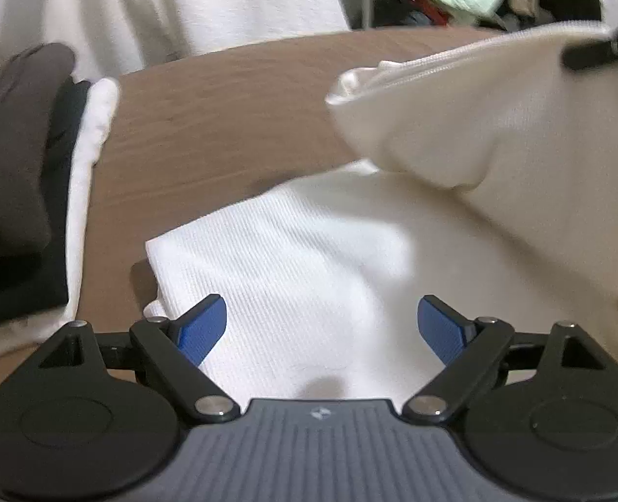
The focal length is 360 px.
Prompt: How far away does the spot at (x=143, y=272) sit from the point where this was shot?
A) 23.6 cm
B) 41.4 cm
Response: A

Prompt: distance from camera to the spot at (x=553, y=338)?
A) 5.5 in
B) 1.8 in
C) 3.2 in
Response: C

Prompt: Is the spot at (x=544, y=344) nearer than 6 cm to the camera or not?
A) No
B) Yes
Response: A

